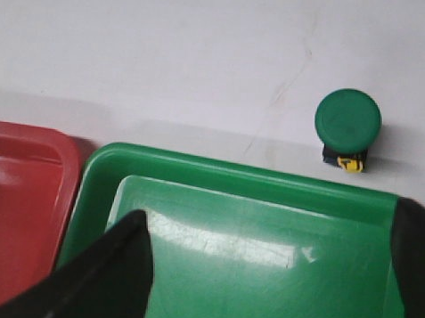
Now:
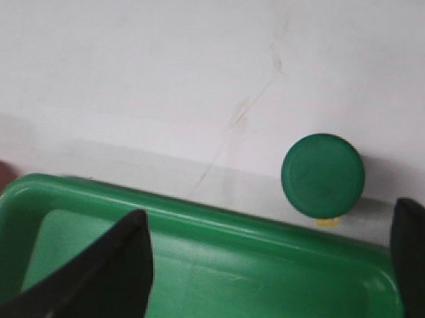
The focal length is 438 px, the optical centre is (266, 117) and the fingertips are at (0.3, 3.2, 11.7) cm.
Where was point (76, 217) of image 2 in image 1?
[146, 181]
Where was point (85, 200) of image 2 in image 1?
[157, 162]
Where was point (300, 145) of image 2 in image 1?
[328, 98]
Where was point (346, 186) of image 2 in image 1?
[366, 127]
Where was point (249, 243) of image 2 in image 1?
[287, 193]
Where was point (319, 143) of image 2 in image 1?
[344, 94]
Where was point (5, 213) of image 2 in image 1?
[93, 174]
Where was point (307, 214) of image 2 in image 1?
[335, 151]
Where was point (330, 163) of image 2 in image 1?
[353, 108]
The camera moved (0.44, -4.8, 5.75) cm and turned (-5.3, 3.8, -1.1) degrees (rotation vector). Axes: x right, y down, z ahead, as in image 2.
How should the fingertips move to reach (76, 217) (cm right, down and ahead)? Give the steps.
In image 1: (146, 181)
Lens distortion: small
Without the rotation = (146, 181) rotated by (5.3, -3.8, 1.1) degrees = (115, 138)
Shift in y = 138 - 217 = -79 px
Pixels from centre = 138 - 117 = 21 px
Depth = (focal length × move down - pixels from centre × move ahead) / shift = (438 × (-4.8) - 21 × 5.75) / (-79) = (-2102.4 - 120.75) / (-79) = -2223.15 / (-79) = 28.1 cm
Right of the camera = (x - centre x) × depth / focal length = (76 - 266) × 28.1 / 438 = -12.2 cm
Down from the camera = (y - centre y) × depth / focal length = (217 - 117) × 28.1 / 438 = 6.4 cm
Offset = (right, down, depth) - fingertips = (-12.2, 6.4, 28.1) - (0.3, 3.2, 11.7) = (-12.5, 3.2, 16.4) cm
Is that point where the fingertips would close? no
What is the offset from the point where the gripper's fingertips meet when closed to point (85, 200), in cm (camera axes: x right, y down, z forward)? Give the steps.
In image 1: (157, 162)
Lens distortion: small
Without the rotation = (157, 162) rotated by (5.3, -3.8, 1.1) degrees = (126, 119)
Shift in y = 119 - 200 = -81 px
Pixels from centre = 119 - 117 = 2 px
Depth = (focal length × move down - pixels from centre × move ahead) / shift = (438 × (-4.8) - 2 × 5.75) / (-81) = (-2102.4 - 11.5) / (-81) = -2113.9 / (-81) = 26.1 cm
Right of the camera = (x - centre x) × depth / focal length = (85 - 266) × 26.1 / 438 = -10.8 cm
Down from the camera = (y - centre y) × depth / focal length = (200 - 117) × 26.1 / 438 = 4.9 cm
Offset = (right, down, depth) - fingertips = (-10.8, 4.9, 26.1) - (0.3, 3.2, 11.7) = (-11.1, 1.7, 14.4) cm
Is that point where the fingertips would close? no
